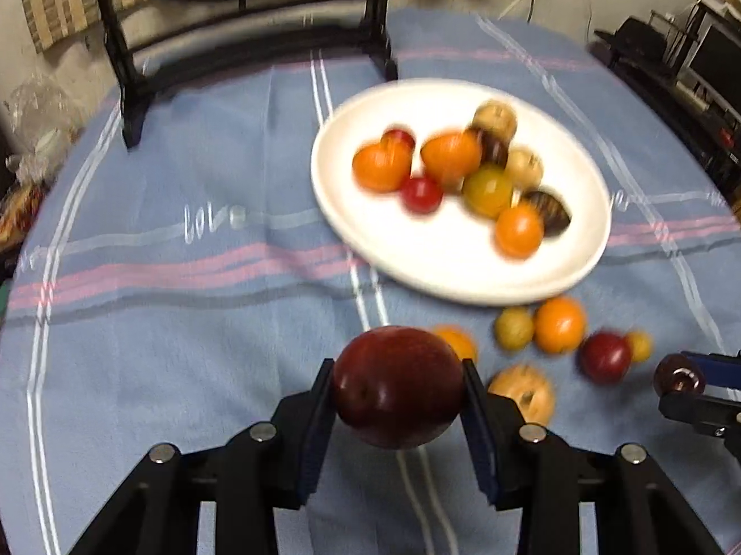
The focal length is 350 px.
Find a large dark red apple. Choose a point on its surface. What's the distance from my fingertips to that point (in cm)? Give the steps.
Where the fingertips would meet: pixel (395, 368), depth ≈ 13.1 cm
Large dark red apple: pixel (399, 386), depth ≈ 9.2 cm
Ahead = object depth - fingertip depth = 9.2 - 13.1 = -3.9 cm
Right of the fingertips ≈ 0.1 cm
Down from the fingertips ≈ -0.5 cm
Total distance = sqrt(ahead^2 + right^2 + down^2) = sqrt((-3.9)^2 + 0.1^2 + (-0.5)^2) = 3.9 cm
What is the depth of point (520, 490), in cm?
6.2
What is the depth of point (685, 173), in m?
0.344
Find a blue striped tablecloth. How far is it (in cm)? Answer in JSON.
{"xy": [170, 327], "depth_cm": 20.7}
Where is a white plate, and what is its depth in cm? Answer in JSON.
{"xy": [453, 270], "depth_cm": 24.4}
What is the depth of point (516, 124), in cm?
31.1
